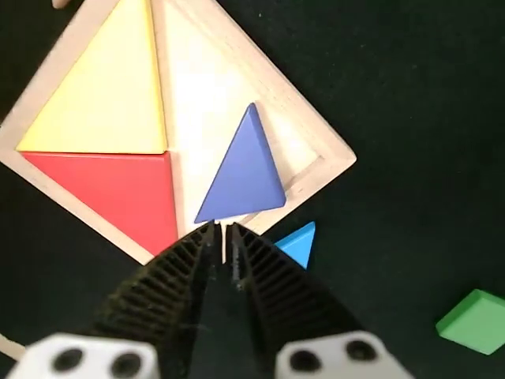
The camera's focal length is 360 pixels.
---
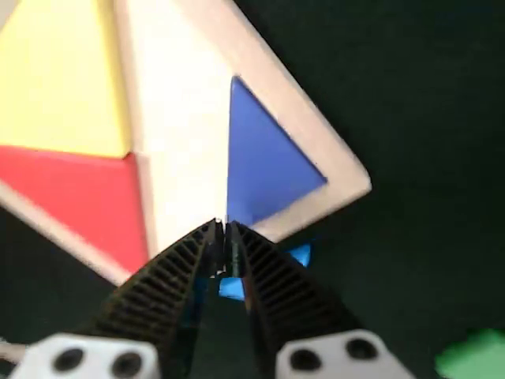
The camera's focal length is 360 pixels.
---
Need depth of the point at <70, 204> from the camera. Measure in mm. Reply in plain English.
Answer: The point at <70, 204> has a depth from the camera of 148 millimeters.
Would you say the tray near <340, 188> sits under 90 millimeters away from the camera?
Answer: no
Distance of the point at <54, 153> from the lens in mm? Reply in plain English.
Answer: The estimated depth of the point at <54, 153> from the camera is 135 millimeters.
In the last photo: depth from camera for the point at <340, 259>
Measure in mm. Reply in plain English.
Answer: The point at <340, 259> is at a depth of 160 millimeters.
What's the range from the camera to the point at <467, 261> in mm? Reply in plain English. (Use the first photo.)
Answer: By my estimate, the point at <467, 261> is 193 millimeters from the camera.
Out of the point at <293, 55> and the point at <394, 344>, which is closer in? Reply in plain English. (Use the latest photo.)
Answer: Looking at the point at <293, 55> and the point at <394, 344>, the camera sits closer to the point at <293, 55>.
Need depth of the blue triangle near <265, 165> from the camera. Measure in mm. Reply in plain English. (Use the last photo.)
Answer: The blue triangle near <265, 165> sits 131 millimeters from the camera.
